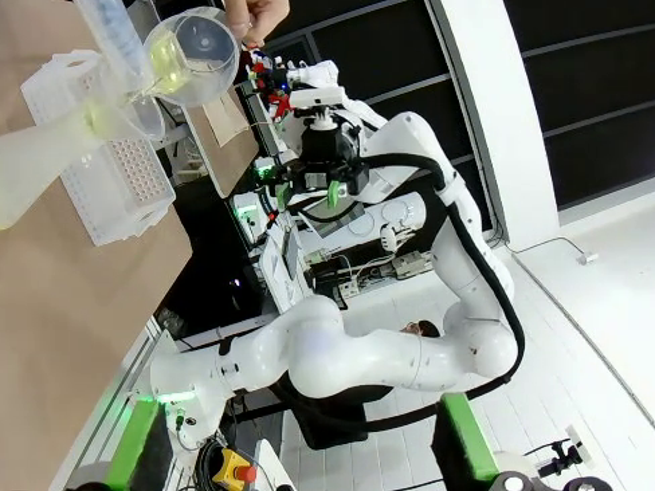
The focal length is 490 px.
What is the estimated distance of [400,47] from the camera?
4.68 m

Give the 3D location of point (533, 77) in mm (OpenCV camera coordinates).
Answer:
(2121, -1745, 4492)

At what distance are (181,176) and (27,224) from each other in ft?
8.96

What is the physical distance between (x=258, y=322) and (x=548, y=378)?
212.3 cm

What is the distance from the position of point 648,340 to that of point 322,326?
3124mm

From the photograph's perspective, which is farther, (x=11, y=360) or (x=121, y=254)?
(x=121, y=254)

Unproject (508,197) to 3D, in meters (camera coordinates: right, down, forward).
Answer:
(1.900, -0.515, 4.864)

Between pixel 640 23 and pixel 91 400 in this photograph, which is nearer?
pixel 91 400

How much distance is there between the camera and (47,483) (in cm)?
38.8

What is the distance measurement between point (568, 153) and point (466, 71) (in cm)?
144.5

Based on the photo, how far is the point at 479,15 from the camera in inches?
168.45

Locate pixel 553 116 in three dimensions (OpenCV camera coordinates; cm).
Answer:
(238.2, -138.2, 462.3)

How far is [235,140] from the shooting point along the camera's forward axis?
236.5 cm

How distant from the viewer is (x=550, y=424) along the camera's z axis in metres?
2.69

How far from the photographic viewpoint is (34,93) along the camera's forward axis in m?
0.56

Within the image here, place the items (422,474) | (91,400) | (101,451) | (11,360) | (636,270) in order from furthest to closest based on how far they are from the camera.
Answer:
(636,270) → (422,474) → (101,451) → (91,400) → (11,360)

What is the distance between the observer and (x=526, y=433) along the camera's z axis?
106.93 inches

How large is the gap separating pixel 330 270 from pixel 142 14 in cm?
320.2

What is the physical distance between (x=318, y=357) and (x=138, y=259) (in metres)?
0.35

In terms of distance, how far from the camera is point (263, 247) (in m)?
2.12

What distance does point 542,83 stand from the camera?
4507 mm

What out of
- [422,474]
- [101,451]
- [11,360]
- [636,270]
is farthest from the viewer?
[636,270]

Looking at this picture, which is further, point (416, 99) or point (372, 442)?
point (416, 99)
